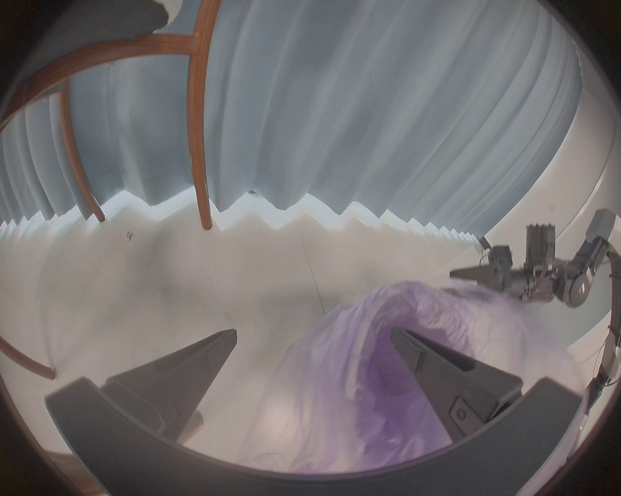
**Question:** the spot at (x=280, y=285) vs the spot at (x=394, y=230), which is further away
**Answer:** The spot at (x=394, y=230), it's more distant.

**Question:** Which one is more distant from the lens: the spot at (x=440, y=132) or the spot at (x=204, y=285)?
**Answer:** Farther: the spot at (x=440, y=132)

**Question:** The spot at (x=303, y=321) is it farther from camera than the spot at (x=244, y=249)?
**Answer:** nope

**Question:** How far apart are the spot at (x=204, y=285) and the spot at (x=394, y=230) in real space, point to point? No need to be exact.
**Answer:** My estimate is 80 cm.

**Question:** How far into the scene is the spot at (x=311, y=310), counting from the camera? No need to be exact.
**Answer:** Somewhere near 37 cm.

